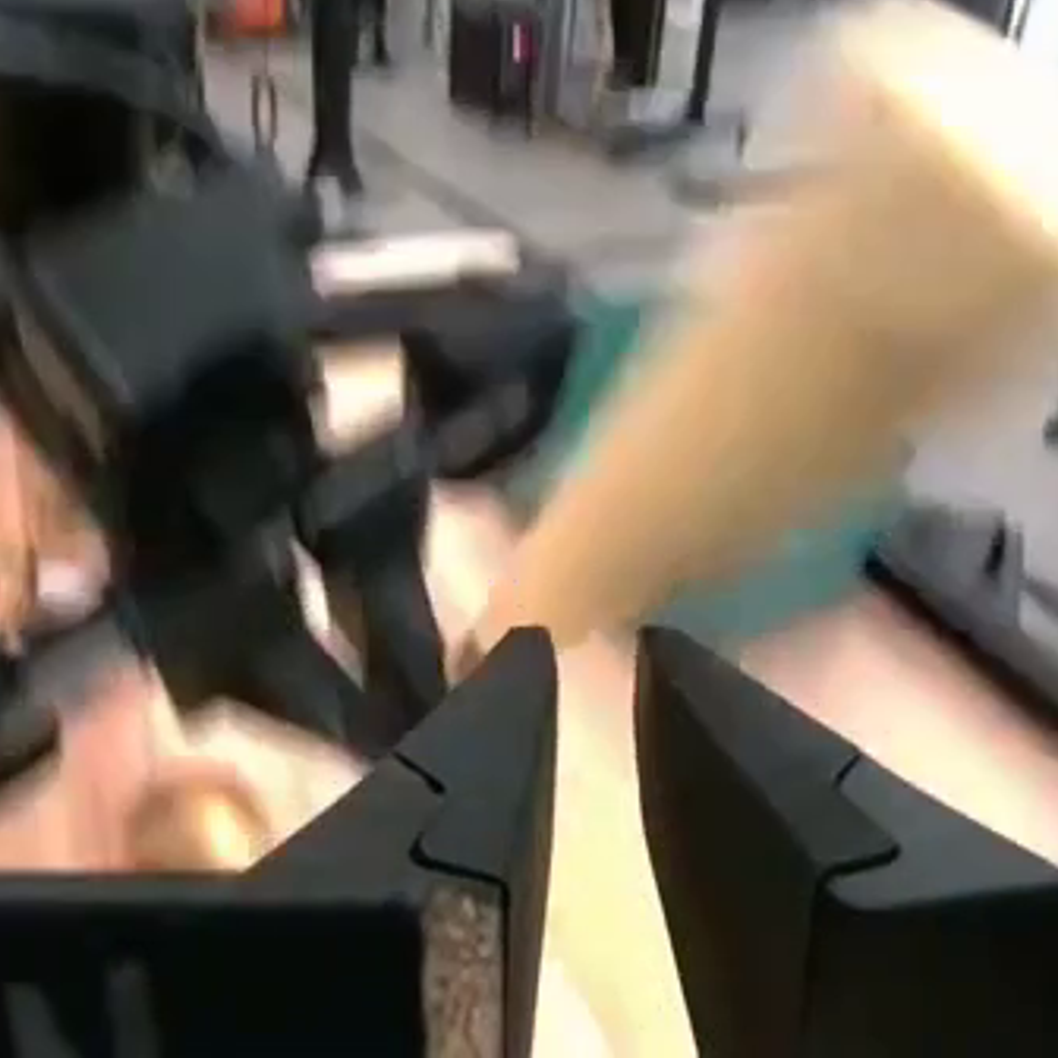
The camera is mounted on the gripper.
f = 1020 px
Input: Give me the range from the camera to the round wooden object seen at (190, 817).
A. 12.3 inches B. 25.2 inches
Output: A
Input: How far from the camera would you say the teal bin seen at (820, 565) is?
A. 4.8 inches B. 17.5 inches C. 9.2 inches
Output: B
